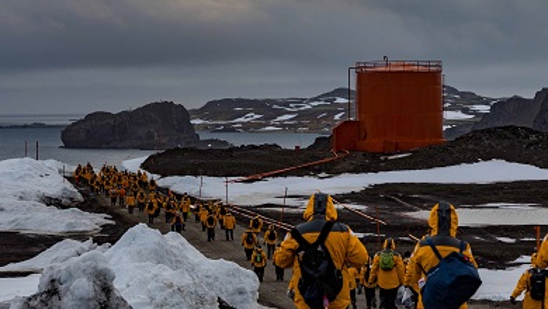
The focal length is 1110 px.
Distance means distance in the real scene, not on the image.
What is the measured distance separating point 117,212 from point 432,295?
40.9 metres

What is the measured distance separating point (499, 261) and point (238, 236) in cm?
1111

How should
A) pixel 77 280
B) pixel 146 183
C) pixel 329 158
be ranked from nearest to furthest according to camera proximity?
pixel 77 280
pixel 146 183
pixel 329 158

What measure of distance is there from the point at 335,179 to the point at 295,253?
5579 centimetres

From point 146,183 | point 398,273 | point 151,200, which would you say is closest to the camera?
point 398,273

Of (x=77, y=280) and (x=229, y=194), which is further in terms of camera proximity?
(x=229, y=194)

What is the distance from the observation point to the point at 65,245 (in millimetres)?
29547

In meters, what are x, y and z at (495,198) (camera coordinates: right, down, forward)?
(10.97, 2.19, 54.83)

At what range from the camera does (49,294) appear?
1393 centimetres

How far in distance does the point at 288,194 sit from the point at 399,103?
18.0 meters

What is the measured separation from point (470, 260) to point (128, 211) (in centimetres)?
4092

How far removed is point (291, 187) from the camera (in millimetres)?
63448

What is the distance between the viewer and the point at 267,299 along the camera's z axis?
75.1ft

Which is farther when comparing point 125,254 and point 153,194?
point 153,194

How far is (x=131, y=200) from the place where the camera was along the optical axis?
4999cm

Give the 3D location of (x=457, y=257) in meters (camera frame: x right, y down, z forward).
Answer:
(1.61, 0.90, 9.70)

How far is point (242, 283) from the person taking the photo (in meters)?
20.2

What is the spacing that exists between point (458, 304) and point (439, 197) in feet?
153

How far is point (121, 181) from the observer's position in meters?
57.4

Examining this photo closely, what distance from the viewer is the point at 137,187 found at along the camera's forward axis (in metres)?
54.5

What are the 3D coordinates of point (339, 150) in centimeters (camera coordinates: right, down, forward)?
(455, -24, 7756)

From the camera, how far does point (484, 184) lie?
208 feet
